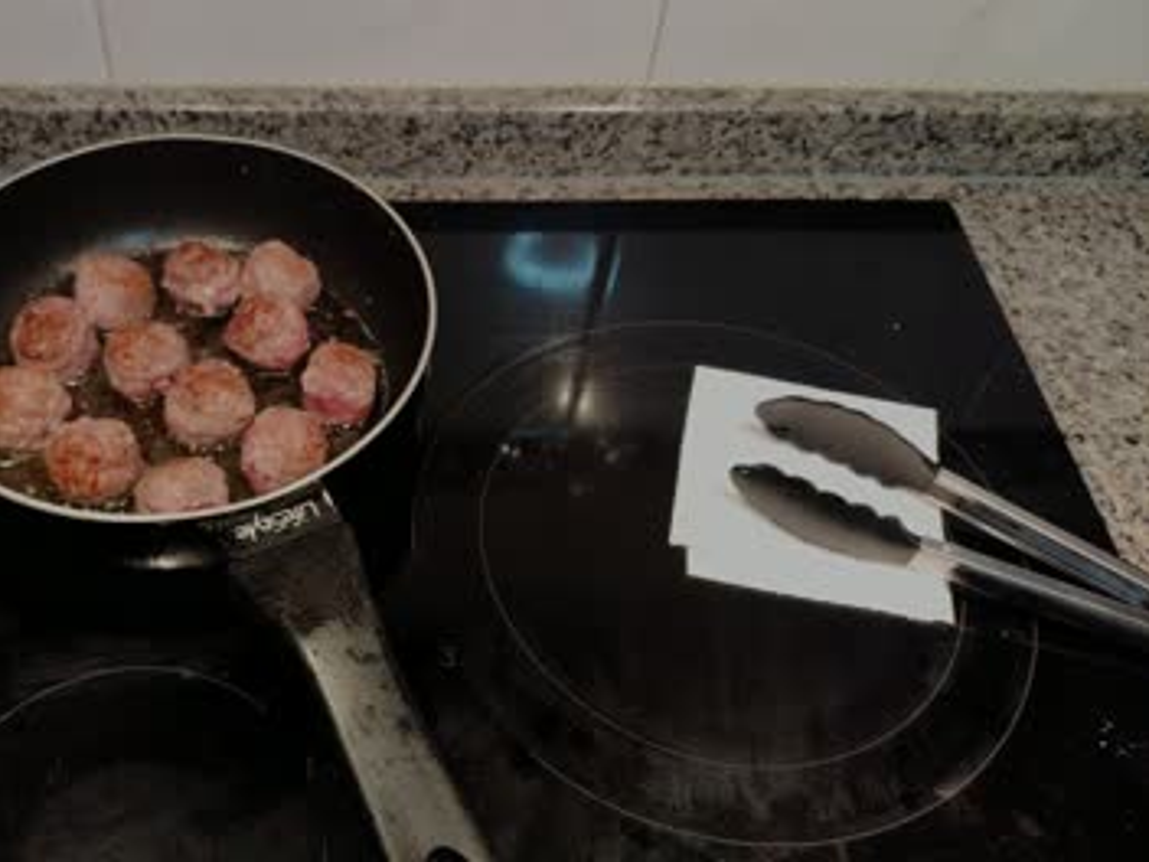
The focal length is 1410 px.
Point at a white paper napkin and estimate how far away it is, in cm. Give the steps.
Location: (771, 546)
Edges: (683, 432), (951, 602)
Size in the image = sqrt((951 - 683)**2 + (602 - 432)**2) = 317 px
True size ~ 13.1 cm
Depth = focal length * true size / size in the image = 1410 * 13.1 / 317 = 58.3 cm
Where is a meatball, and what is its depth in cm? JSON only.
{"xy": [17, 406], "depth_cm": 57.3}
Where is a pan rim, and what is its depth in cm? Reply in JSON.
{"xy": [197, 514], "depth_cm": 49.4}
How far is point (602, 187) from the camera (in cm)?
72.5
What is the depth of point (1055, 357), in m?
0.660
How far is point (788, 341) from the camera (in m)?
0.657
